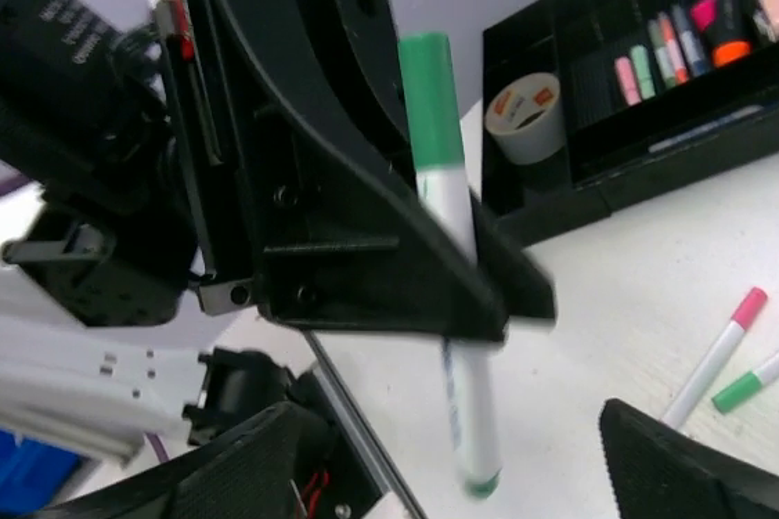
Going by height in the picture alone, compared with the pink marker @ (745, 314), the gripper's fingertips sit lower.
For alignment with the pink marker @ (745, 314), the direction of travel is right.
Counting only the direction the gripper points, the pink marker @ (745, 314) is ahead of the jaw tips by 16.8 cm.
